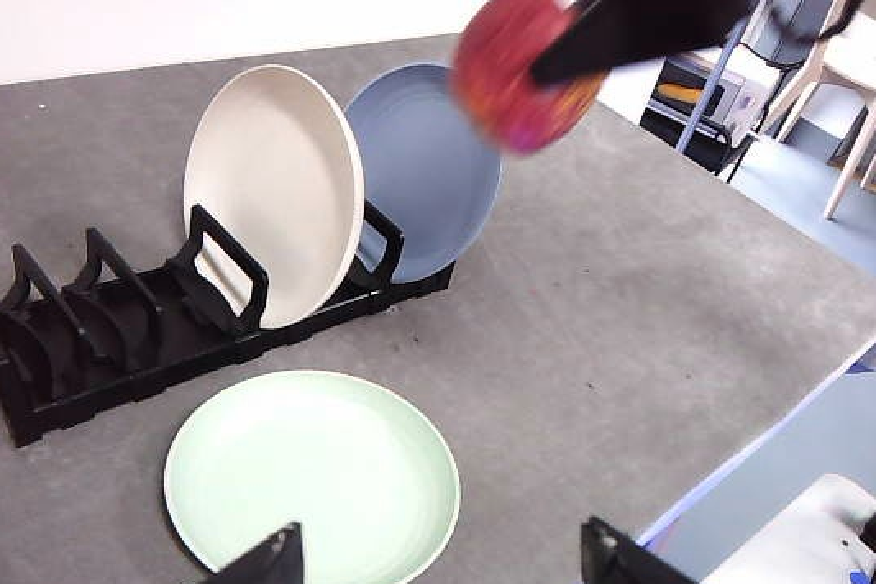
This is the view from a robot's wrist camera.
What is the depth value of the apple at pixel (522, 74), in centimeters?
29.6
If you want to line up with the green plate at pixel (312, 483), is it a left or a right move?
left
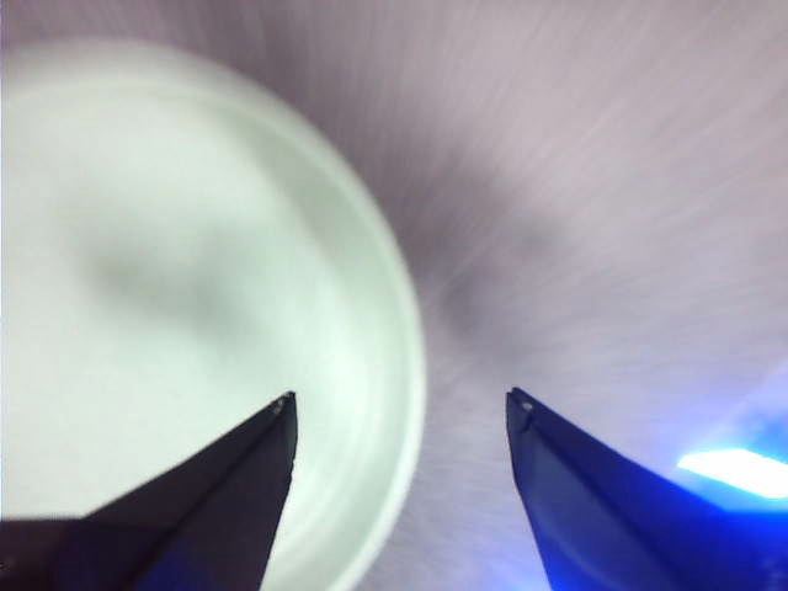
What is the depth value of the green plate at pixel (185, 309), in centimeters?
19.5
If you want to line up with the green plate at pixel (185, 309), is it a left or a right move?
left
